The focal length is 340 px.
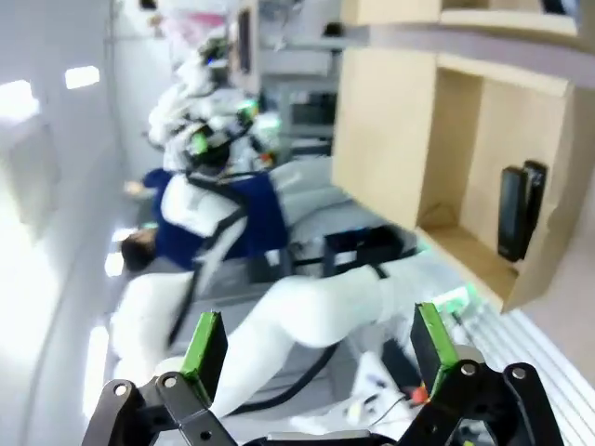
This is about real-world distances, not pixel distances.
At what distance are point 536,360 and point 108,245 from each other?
13.760 feet

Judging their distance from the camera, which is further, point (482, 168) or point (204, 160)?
point (204, 160)

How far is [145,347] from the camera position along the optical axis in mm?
574

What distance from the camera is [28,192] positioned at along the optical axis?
1.921m

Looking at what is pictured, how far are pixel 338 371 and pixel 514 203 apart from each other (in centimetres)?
303.9

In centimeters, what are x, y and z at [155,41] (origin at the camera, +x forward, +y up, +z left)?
(407.8, 272.4, 205.3)

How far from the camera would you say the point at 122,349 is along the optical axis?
57.1cm

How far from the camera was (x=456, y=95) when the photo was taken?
36.7 cm

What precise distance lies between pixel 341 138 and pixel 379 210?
0.141 metres

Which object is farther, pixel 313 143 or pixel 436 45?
pixel 313 143

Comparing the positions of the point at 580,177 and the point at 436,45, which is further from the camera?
the point at 436,45

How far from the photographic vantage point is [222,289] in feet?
13.471

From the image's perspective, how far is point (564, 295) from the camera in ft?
0.978

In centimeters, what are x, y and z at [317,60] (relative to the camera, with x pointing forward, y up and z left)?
(268.1, 145.9, -16.9)

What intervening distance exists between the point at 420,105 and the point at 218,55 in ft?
7.136

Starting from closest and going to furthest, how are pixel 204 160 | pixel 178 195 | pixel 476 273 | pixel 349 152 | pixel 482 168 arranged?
1. pixel 476 273
2. pixel 482 168
3. pixel 349 152
4. pixel 204 160
5. pixel 178 195

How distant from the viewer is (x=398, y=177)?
45.3 cm

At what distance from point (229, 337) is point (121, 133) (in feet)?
16.501

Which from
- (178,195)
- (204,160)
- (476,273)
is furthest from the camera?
(178,195)

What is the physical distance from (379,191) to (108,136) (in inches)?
178.28

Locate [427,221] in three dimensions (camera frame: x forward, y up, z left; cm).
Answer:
(45.0, 1.2, -18.0)

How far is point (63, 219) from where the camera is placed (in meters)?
2.511

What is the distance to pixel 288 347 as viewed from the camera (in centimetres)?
57.8
